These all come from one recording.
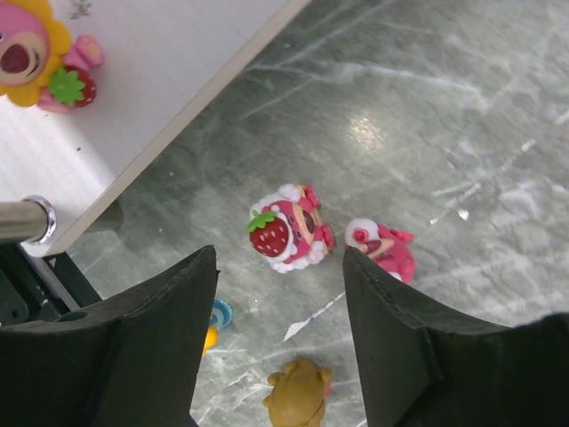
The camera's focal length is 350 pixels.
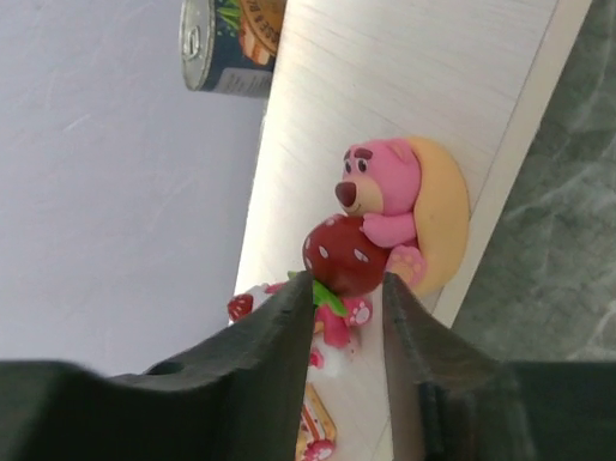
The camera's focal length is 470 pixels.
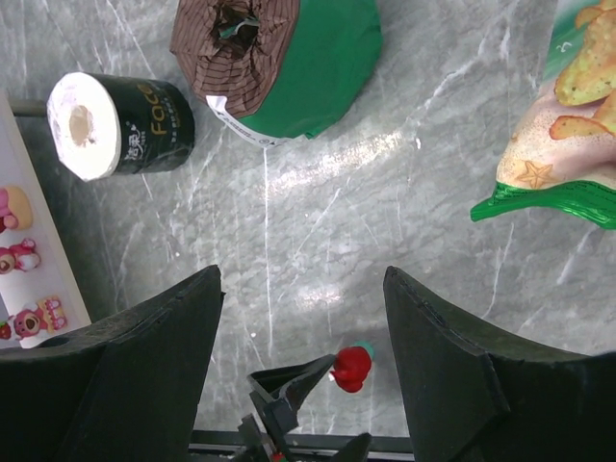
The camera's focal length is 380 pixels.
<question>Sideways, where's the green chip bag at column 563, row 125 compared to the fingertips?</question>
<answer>13.9cm to the right.</answer>
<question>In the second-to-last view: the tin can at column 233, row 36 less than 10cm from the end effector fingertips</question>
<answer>No.</answer>
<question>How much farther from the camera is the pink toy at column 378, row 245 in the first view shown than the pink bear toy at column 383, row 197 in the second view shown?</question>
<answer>2.9cm.</answer>
